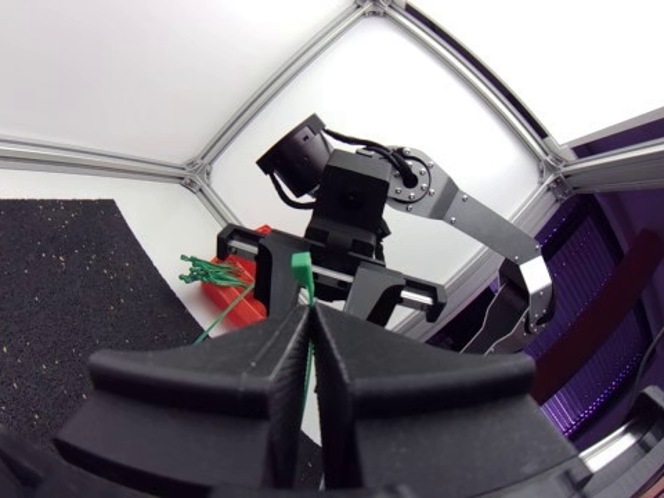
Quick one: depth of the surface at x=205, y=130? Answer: 29.1 in from the camera.
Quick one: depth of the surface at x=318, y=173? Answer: 10.6 in from the camera.
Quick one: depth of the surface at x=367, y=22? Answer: 28.0 in from the camera.
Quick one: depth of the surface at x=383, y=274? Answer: 7.5 in from the camera.
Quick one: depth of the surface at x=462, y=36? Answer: 23.6 in from the camera.
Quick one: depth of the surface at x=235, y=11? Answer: 18.4 in from the camera.
